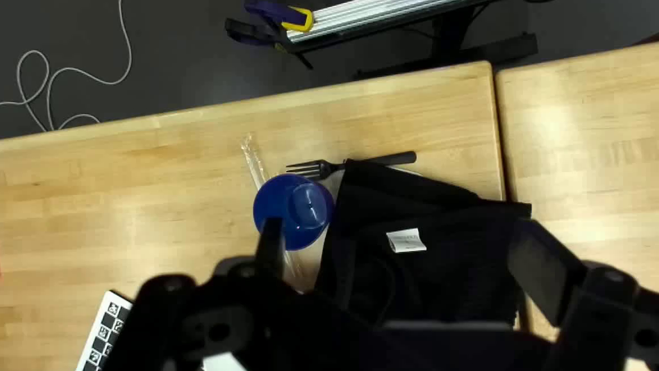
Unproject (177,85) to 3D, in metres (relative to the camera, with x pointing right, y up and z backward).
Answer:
(-0.594, 0.388, -1.627)

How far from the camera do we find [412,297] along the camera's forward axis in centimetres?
48.0

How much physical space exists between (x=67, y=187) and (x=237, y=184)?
0.280 meters

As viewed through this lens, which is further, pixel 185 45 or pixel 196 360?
pixel 185 45

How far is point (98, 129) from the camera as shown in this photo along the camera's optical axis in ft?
2.031

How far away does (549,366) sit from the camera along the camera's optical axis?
75mm

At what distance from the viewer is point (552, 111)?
0.483 m

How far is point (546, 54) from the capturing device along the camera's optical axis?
1260mm

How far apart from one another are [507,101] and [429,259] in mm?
206

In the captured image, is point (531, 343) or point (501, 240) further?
point (501, 240)

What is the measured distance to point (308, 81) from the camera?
59.40 inches

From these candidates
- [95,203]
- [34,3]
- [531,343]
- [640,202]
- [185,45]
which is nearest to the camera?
[531,343]

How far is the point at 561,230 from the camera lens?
480 millimetres

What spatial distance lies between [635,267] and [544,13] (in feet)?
3.441

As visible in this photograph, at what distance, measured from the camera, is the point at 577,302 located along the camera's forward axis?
0.320 feet

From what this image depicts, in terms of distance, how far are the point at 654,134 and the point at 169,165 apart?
1.958 feet

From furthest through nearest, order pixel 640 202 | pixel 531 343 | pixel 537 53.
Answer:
1. pixel 537 53
2. pixel 640 202
3. pixel 531 343

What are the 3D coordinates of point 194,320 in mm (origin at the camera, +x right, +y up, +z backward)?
(-34, -34, -105)

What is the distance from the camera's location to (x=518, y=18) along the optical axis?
1277 millimetres

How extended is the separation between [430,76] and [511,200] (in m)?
0.178

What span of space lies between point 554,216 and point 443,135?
157mm

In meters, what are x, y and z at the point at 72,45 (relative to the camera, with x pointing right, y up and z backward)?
(-1.082, 0.590, -1.756)

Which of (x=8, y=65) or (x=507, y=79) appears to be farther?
(x=8, y=65)
